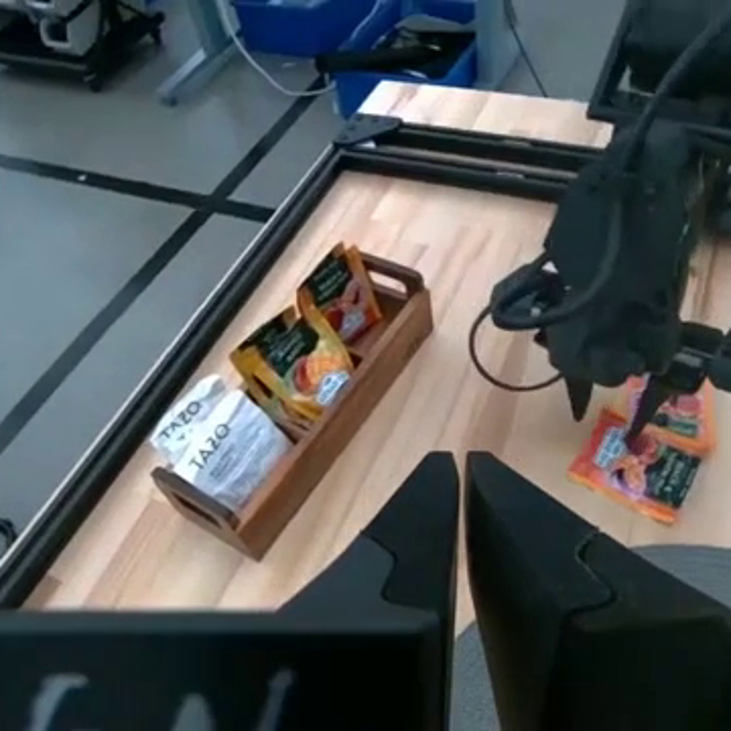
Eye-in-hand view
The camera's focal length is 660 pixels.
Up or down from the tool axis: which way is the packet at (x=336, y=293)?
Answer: down
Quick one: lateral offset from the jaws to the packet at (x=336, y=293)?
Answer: 63 mm left
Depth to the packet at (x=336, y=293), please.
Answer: about 520 mm
